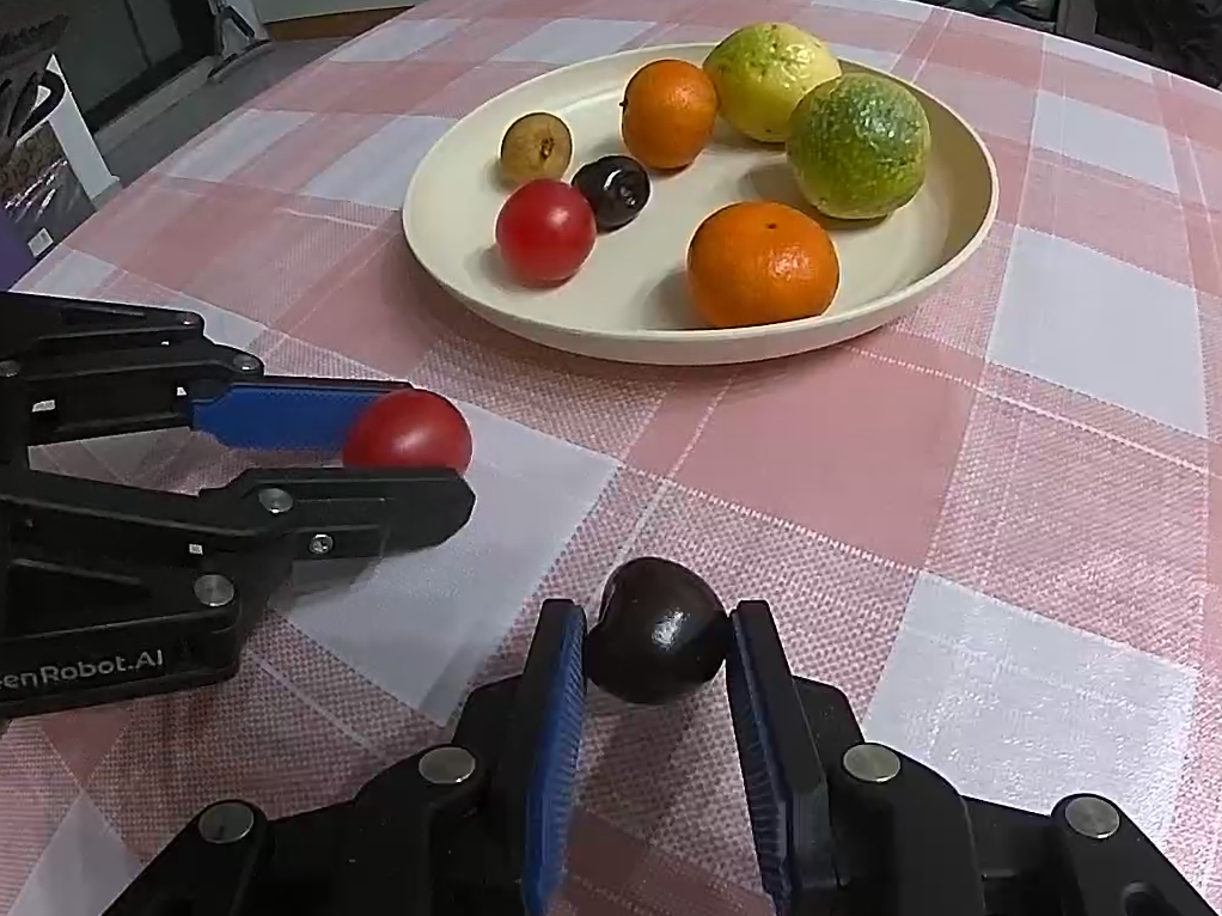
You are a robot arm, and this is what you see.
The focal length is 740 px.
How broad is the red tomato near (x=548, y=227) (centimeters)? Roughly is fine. 3
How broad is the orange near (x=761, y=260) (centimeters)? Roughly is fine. 4
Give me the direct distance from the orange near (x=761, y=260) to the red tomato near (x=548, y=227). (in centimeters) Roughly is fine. 7
